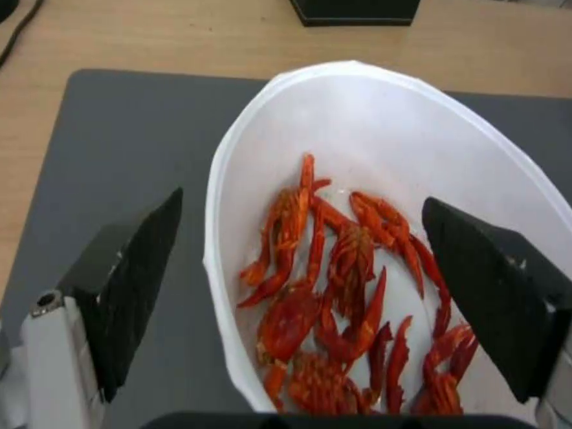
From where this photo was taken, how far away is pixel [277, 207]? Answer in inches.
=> 9.6
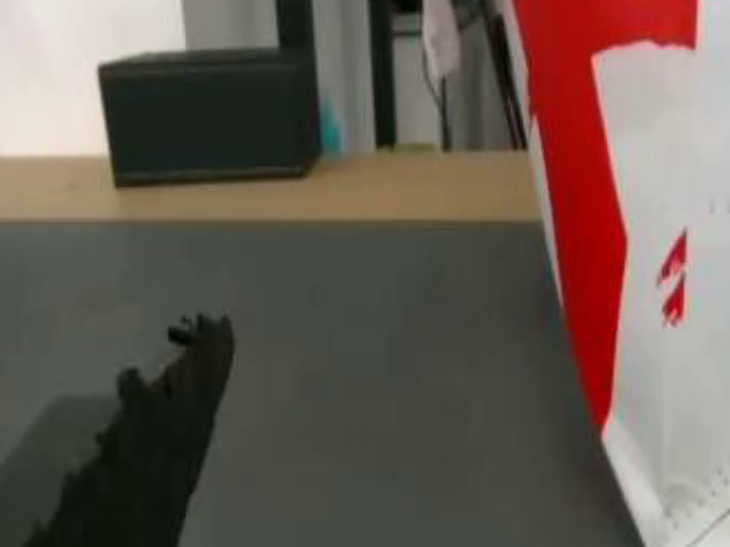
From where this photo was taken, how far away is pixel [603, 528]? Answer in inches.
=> 11.8
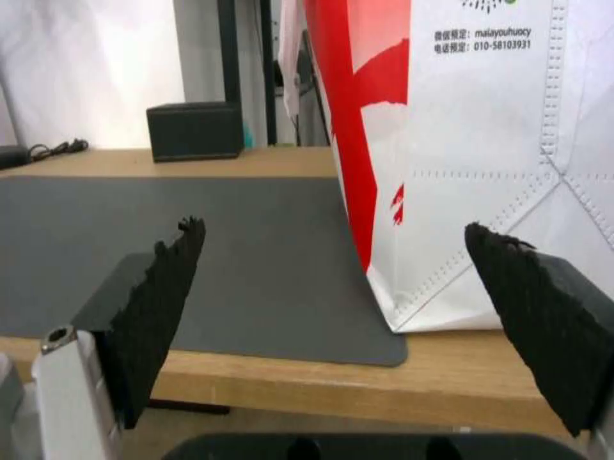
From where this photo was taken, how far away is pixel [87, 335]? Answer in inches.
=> 3.0
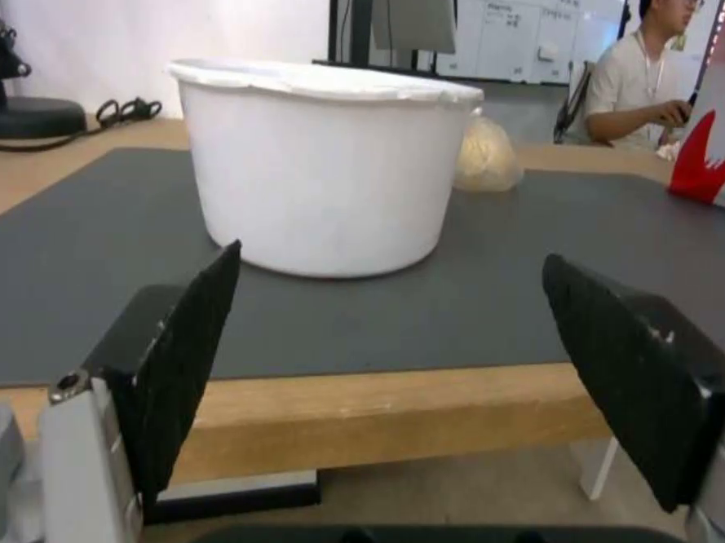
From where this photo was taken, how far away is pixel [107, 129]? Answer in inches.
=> 24.2
